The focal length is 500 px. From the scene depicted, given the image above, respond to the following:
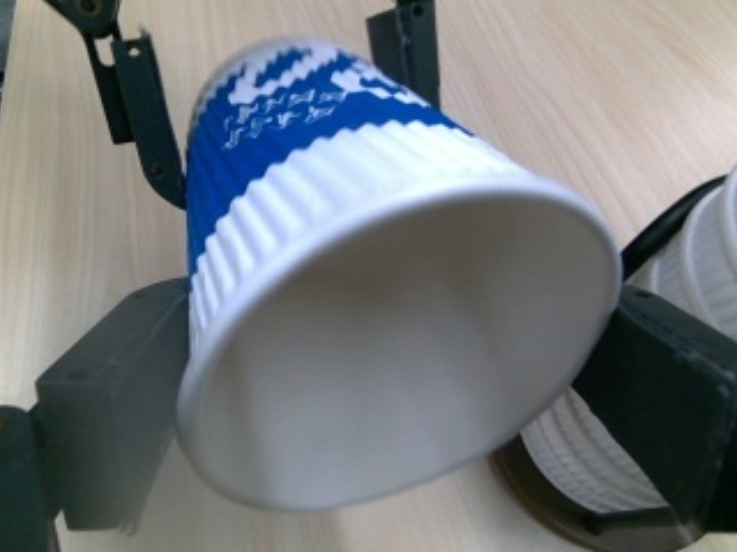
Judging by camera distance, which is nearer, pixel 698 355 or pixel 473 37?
pixel 698 355

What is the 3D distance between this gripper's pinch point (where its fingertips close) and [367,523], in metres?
0.143

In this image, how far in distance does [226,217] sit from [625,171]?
1.027 ft

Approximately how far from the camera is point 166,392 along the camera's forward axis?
7.7 cm

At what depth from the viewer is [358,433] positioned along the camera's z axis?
0.101m

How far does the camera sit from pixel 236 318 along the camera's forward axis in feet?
0.194

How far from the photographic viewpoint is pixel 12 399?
8.88 inches

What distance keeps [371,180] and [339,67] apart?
0.053 metres

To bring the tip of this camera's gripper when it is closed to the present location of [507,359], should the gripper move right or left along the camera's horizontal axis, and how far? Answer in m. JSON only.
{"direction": "right", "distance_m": 0.025}

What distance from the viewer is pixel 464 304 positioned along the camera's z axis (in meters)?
0.107

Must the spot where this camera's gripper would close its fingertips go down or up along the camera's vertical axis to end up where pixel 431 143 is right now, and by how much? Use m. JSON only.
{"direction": "up", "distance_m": 0.028}

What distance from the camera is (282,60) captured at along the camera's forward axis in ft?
0.354

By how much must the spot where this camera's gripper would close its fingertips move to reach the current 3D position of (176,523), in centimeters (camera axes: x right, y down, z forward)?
(-8.4, 9.9, 9.5)

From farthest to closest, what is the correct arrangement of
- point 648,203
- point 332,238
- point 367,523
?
point 648,203
point 367,523
point 332,238

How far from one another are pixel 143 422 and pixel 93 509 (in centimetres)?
1.3

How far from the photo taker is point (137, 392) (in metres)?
0.068

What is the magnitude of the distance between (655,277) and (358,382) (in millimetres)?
92

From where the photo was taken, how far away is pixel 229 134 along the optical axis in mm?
99

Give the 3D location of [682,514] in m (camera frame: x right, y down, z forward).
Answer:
(0.045, 0.035, 0.075)

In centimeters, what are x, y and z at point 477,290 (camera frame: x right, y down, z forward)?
(2.2, 0.3, 10.2)

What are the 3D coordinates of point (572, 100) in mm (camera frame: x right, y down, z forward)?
(142, -123, 358)

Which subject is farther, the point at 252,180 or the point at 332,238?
the point at 252,180

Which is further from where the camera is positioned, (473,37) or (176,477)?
(473,37)

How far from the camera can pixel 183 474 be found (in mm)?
217

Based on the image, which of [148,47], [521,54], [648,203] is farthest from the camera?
[521,54]

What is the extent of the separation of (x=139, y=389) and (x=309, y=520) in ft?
0.559
